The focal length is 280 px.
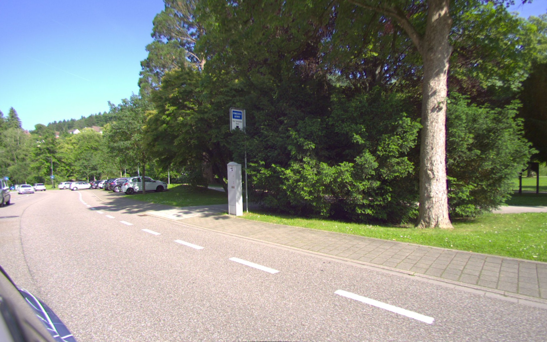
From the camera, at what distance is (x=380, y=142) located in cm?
765

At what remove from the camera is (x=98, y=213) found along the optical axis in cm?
1236

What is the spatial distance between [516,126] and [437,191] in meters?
2.60

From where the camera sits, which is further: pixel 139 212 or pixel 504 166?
pixel 139 212

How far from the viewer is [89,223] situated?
30.3 feet

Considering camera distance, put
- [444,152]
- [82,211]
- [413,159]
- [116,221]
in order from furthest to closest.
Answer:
[82,211], [116,221], [413,159], [444,152]

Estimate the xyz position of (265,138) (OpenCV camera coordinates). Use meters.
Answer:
(-0.13, -1.05, 9.86)

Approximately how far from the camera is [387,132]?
28.5ft

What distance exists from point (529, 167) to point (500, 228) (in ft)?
6.10

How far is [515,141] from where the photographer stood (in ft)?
24.2

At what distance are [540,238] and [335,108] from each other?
539cm

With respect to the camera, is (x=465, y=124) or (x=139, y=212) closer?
(x=465, y=124)

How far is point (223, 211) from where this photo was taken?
11.0 m

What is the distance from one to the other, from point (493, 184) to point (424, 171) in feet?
5.72

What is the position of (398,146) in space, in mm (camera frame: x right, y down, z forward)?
(3259, -573, 7155)

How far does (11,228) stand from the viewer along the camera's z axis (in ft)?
28.2

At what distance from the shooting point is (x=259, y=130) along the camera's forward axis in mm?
10857

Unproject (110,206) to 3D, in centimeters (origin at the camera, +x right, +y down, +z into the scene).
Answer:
(-884, 197, 1588)

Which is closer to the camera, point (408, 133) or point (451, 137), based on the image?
point (451, 137)

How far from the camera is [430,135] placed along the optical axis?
7.06 m

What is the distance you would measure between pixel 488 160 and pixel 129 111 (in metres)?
22.5

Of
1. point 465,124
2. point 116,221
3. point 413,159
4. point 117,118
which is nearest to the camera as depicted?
point 465,124

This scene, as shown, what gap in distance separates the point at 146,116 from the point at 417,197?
17.8 m
